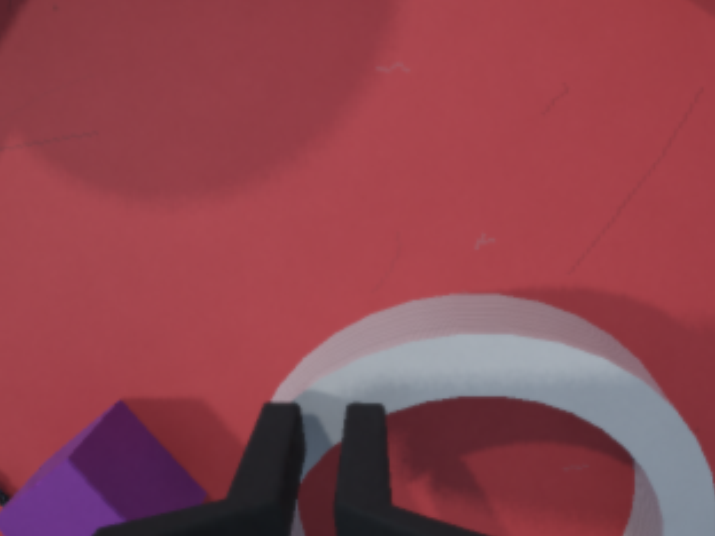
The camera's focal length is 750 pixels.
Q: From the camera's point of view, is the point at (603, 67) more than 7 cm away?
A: yes
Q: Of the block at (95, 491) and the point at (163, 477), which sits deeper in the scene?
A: the point at (163, 477)
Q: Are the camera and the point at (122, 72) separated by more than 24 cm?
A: no
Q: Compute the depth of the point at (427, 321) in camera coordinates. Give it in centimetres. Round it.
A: 13 cm
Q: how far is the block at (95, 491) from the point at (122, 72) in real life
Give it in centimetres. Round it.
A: 8 cm
